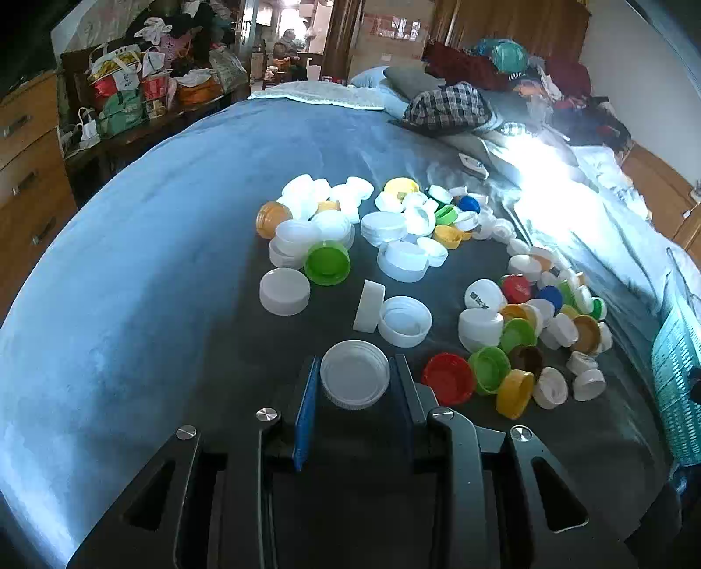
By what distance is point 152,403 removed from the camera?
0.102 meters

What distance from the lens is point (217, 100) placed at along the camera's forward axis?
1070mm

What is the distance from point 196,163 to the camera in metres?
0.270

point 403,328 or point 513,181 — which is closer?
point 403,328

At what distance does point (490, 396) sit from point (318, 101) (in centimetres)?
80.5

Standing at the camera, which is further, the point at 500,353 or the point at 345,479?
the point at 500,353

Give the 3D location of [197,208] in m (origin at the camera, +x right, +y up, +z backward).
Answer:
(-0.142, 0.082, -0.211)

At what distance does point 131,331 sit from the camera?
12.4 cm

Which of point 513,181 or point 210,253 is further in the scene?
point 513,181

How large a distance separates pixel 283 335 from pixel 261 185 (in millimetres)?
181

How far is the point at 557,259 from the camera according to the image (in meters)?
0.262

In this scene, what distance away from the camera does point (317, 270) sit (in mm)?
174

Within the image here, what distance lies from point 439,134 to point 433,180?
350 millimetres

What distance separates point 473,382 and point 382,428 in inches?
2.28

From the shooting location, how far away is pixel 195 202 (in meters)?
0.215

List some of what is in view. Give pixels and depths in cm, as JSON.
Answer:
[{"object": "red cap", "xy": [448, 377], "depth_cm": 13.7}, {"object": "translucent white cap", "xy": [355, 374], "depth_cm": 11.7}, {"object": "dark bedspread", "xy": [175, 263], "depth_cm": 16.5}]

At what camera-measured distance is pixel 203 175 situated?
25.1 cm

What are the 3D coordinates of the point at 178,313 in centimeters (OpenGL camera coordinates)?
(-10.6, -1.0, -14.1)
